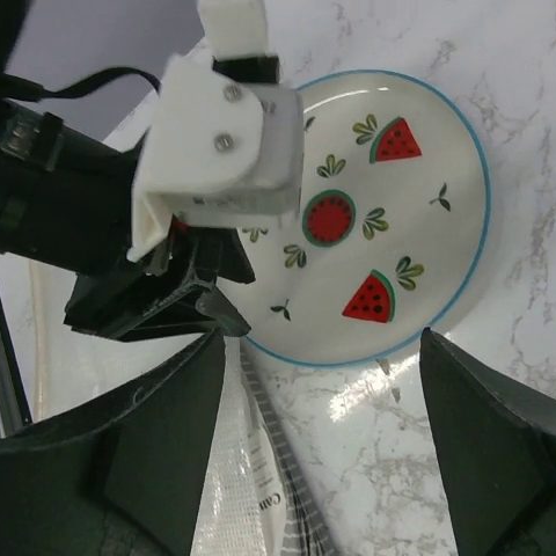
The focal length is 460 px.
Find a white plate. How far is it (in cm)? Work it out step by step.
Location: (395, 185)
Endpoints: (310, 365), (427, 85)
Apparent span = sqrt((427 - 310)**2 + (365 - 85)**2) = 303 px
Physical span ~ 20.6 cm
Depth = focal length * physical span / apparent span = 460 * 20.6 / 303 = 31.3 cm
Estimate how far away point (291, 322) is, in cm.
31.8
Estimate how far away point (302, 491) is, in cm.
28.5
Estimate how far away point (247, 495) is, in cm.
29.1
